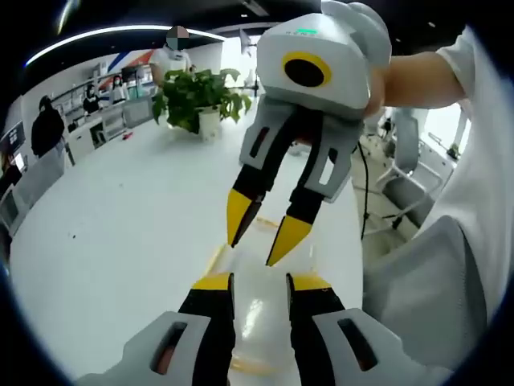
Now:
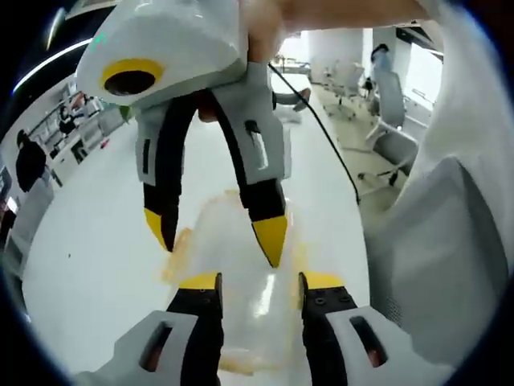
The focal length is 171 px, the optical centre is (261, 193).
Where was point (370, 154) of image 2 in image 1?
[379, 196]
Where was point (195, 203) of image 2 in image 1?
[218, 218]
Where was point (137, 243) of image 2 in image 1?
[154, 243]
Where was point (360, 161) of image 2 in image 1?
[367, 201]
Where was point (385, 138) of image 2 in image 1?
[395, 182]
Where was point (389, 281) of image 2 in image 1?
[381, 313]
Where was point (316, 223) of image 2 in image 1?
[324, 255]
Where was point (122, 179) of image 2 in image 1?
[143, 177]
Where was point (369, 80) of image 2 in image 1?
[388, 120]
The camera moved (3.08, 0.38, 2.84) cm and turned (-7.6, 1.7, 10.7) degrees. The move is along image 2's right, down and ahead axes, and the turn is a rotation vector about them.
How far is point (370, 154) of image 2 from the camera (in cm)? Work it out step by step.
Same point in image 1: (379, 196)
Lens distortion: too large to triangulate
Depth by eye ≈ 157.7 cm
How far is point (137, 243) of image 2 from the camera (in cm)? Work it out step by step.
Same point in image 1: (154, 243)
Lens distortion: too large to triangulate
Depth by eye ≈ 22.5 cm
